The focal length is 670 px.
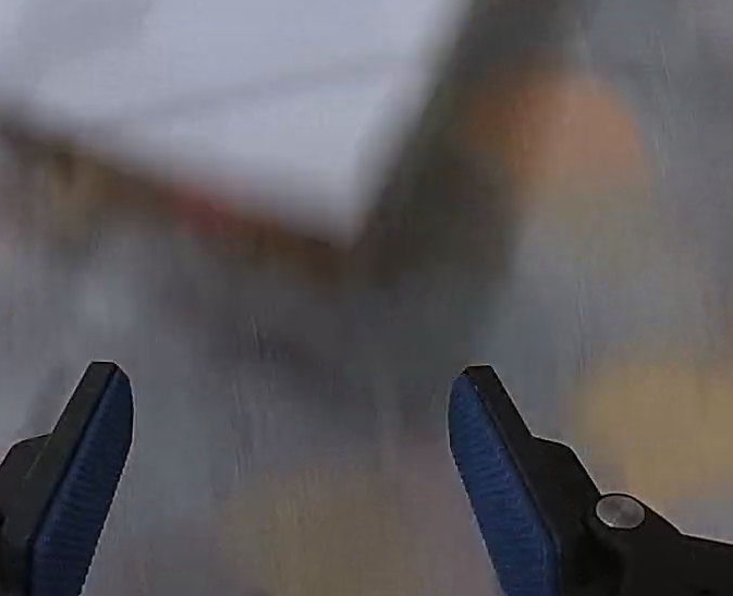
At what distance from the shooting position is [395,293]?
0.578 feet

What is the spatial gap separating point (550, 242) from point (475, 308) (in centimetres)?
2.7

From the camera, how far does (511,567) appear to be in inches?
3.47

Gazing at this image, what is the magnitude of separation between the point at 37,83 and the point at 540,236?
0.453 feet

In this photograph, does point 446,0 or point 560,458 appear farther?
point 446,0

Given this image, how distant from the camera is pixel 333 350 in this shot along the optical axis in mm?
174

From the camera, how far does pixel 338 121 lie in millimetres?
130

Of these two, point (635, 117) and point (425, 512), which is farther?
point (635, 117)

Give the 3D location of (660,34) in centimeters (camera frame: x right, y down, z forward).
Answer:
(9.7, -8.0, 18.9)

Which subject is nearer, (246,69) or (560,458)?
(560,458)

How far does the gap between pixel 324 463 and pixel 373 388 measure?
0.023 m

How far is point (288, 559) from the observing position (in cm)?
15.9

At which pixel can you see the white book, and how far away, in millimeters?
[245,3], 147 millimeters

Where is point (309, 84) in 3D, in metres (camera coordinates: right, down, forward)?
(-0.011, -0.044, 0.135)

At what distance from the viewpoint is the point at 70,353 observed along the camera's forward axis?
0.185 meters

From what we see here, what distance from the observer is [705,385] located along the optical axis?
0.511 feet

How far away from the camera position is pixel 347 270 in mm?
180

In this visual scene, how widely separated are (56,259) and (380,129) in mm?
123
